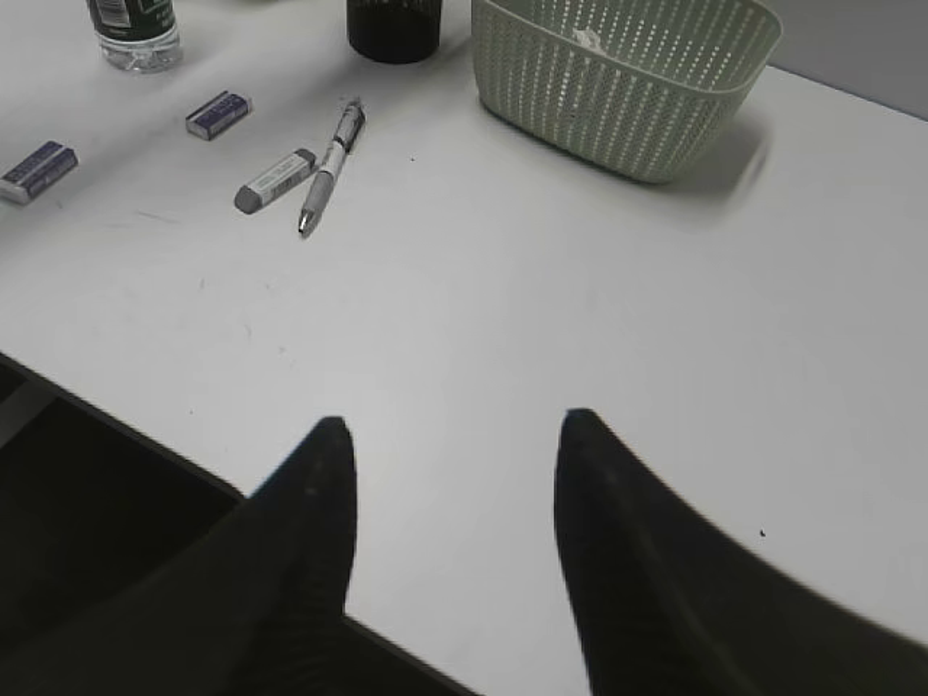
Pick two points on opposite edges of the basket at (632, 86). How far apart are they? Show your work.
Physical size ≈ 19.2 cm
Edge pixels: (479, 91), (748, 91)
Size in pixels = 748 − 479 = 269 px
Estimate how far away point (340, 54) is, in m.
0.58
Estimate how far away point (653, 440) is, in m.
0.38
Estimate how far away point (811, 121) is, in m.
0.58
